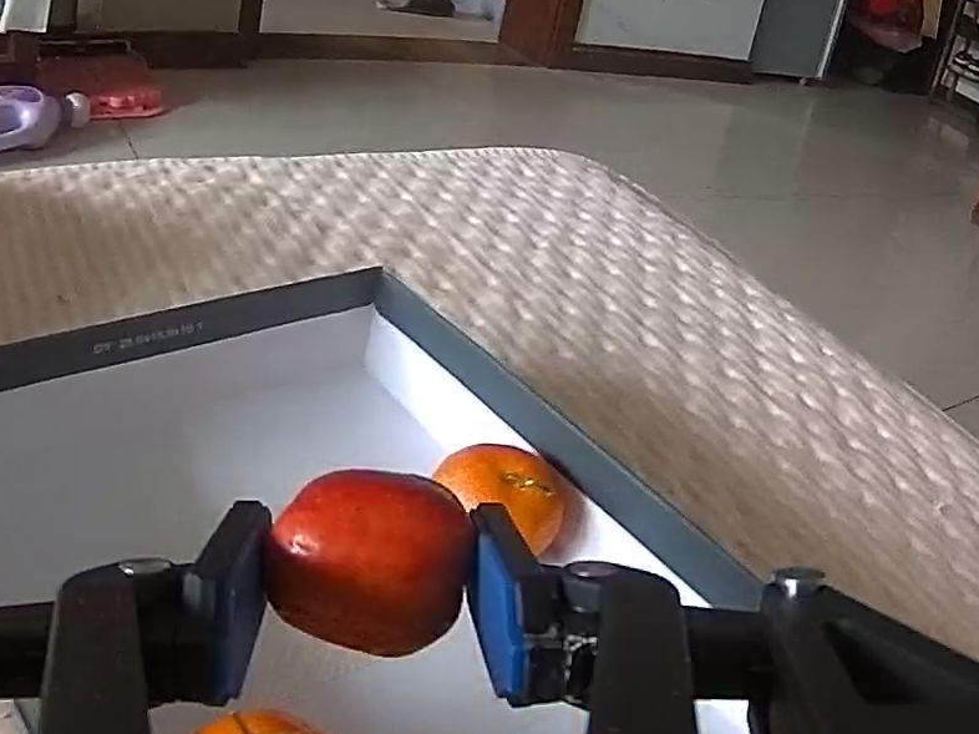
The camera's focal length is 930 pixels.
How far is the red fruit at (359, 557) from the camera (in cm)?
13.6
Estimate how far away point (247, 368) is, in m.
0.318
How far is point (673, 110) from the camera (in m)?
2.627
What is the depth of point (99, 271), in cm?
39.0
